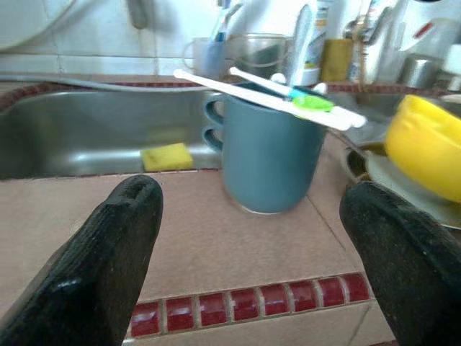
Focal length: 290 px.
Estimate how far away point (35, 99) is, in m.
0.49
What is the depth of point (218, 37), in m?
0.56
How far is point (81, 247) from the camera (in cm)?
6.1
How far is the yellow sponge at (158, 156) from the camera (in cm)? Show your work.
True size ≈ 9.7 cm
Endpoints: (141, 158), (190, 155)
Apparent size = sqrt((190 - 141)^2 + (158 - 155)^2) = 49 px
Depth = focal length * true size / apparent size = 290 * 9.7 / 49 = 57.4 cm
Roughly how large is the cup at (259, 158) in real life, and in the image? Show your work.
True size ≈ 10.4 cm
Endpoints: (205, 142), (313, 175)
Apparent size = sqrt((313 - 205)^2 + (175 - 142)^2) = 113 px
